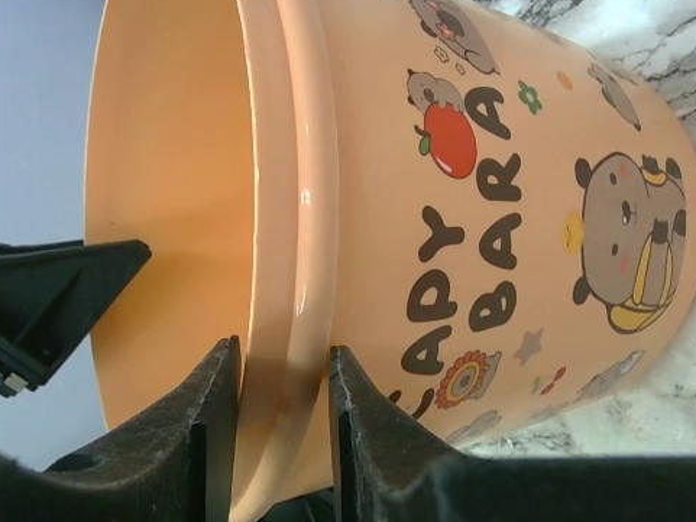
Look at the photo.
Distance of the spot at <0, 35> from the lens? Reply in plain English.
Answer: Close to 66.0 cm.
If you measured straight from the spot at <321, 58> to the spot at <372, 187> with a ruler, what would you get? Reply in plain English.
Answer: Roughly 3.5 cm.
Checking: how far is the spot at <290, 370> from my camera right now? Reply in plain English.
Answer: About 14.2 cm from the camera.
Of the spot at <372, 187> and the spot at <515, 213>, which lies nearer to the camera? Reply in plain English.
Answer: I'd say the spot at <372, 187>.
